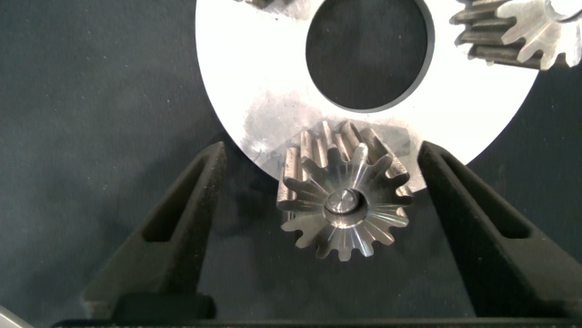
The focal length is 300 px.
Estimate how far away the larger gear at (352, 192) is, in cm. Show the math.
Real size ≈ 4.8 cm
Edges: (280, 181), (411, 201)
Size in pixels = √((411 - 280)² + (201 - 181)²) = 133 px
Distance from the camera = focal length · real size / size in pixels = 300 · 4.8 / 133 = 10.8 cm
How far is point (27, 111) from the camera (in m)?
0.137
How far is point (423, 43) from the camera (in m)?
0.118
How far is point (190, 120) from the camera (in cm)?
13.6
